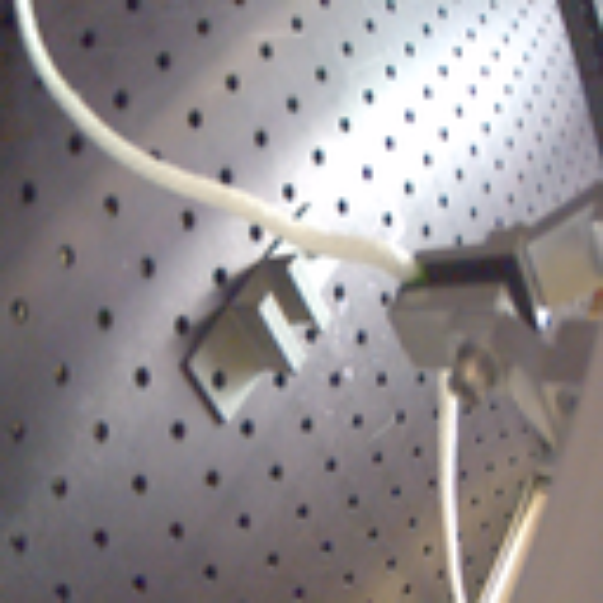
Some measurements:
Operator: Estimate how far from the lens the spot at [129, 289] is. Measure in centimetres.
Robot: 19.4 cm
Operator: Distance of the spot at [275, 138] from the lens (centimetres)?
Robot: 23.5 cm
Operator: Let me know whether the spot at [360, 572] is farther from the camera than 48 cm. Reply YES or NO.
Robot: NO
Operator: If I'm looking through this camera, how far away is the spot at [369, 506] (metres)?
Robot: 0.276 m
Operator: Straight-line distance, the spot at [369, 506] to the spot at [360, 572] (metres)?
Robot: 0.031 m
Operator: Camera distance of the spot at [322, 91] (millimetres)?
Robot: 252 mm
